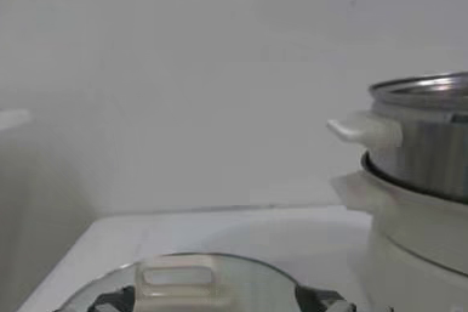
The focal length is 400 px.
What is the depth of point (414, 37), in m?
0.609
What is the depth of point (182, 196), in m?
0.726
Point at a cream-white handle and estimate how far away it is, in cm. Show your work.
Location: (367, 129)
Opposite edges: (331, 130), (400, 130)
Size in the image = 400 - 331 = 69 px
Actual size ≈ 5.4 cm
Distance from the camera = focal length · actual size / size in the image = 400 · 5.4 / 69 = 31.3 cm
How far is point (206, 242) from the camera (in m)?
0.602
